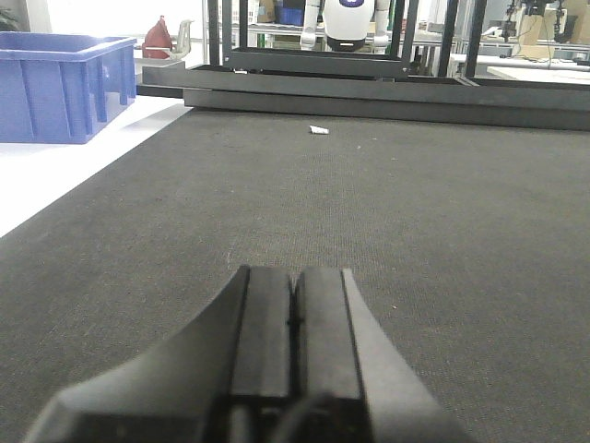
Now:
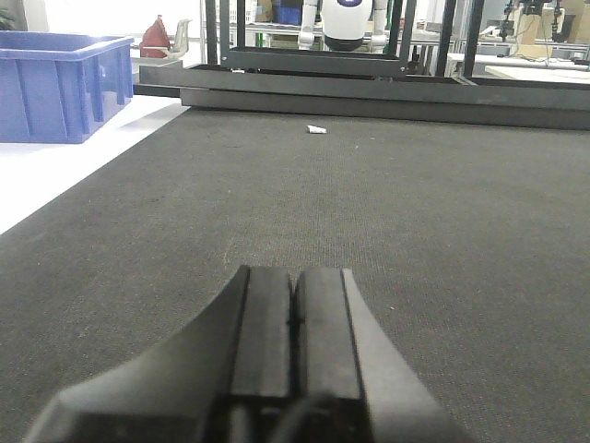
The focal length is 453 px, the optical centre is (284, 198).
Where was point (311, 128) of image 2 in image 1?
[313, 129]
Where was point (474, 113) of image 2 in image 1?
[476, 114]
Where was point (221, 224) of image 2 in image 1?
[225, 224]
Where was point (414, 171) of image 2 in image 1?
[416, 171]
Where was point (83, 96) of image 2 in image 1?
[87, 96]
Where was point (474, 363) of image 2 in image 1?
[476, 361]
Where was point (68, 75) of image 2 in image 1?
[72, 75]
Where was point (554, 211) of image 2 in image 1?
[556, 212]
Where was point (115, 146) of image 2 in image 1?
[119, 146]
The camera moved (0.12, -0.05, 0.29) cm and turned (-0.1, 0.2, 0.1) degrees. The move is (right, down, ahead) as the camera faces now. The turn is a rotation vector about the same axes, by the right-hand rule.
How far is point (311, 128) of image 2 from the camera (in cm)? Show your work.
In image 1: (313, 129)
Lens distortion: small
Corrected for the turn = (313, 129) rotated by (0.1, -0.2, -0.1) degrees = (311, 128)
Shift in x = 311 - 311 = 0 px, too small to triangulate
Depth: about 83.4 cm
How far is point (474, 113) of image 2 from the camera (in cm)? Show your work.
In image 1: (476, 114)
Lens distortion: small
Corrected for the turn = (476, 114) rotated by (0.1, -0.2, -0.1) degrees = (474, 113)
Shift in x = 474 - 474 = 0 px, too small to triangulate
Depth: about 93.5 cm
